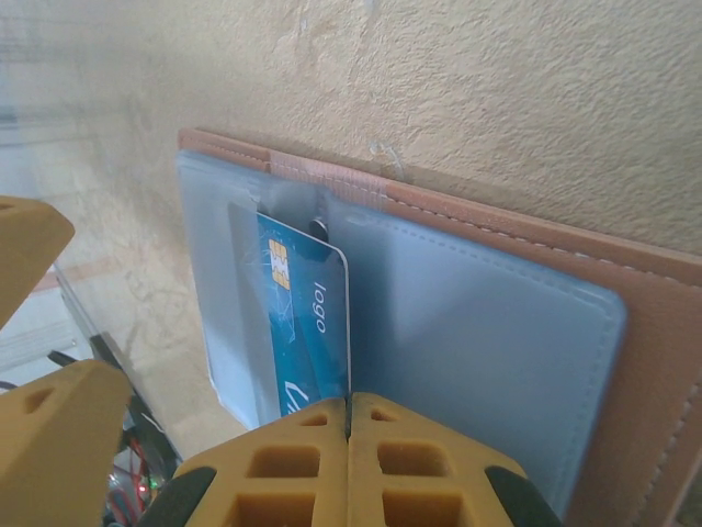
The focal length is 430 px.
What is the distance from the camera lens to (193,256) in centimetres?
15.1

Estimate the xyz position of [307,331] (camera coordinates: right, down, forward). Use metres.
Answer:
(-0.009, 0.016, 0.100)

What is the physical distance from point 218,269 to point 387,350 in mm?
66

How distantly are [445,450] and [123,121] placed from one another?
0.695ft

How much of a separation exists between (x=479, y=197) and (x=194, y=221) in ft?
0.324

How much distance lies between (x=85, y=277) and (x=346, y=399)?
0.428 meters

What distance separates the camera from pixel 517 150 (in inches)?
2.70

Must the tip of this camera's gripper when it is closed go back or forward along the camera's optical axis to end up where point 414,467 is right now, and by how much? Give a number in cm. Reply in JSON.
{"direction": "back", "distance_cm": 2.0}

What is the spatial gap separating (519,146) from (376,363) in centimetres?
5.7

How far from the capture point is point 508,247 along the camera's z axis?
0.074 metres

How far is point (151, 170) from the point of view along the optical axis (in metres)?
0.198

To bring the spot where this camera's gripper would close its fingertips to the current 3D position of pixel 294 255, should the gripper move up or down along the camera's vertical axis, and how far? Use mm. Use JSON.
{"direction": "up", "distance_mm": 35}

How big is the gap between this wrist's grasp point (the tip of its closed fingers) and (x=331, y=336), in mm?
18

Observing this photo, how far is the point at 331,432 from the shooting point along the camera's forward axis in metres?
0.075

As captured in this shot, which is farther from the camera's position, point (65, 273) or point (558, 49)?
point (65, 273)

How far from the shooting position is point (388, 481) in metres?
0.060

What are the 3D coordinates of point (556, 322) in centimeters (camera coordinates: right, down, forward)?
(3.2, 0.9, 6.5)

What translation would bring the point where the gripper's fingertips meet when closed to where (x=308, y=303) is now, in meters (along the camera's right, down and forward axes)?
(-0.010, -0.024, 0.003)

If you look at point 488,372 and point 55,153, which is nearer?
point 488,372

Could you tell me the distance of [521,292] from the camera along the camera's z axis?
0.224 ft

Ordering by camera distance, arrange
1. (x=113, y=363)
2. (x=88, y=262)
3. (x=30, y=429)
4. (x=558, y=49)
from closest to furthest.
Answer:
(x=558, y=49), (x=30, y=429), (x=88, y=262), (x=113, y=363)

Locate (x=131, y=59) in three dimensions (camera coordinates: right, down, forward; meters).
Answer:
(-0.091, -0.084, 0.180)

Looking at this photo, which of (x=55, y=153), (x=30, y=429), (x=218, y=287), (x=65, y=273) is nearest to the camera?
(x=30, y=429)

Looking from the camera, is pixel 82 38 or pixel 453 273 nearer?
pixel 453 273

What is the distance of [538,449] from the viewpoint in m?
0.074

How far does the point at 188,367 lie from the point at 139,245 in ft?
0.245

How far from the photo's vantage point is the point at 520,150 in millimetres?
68
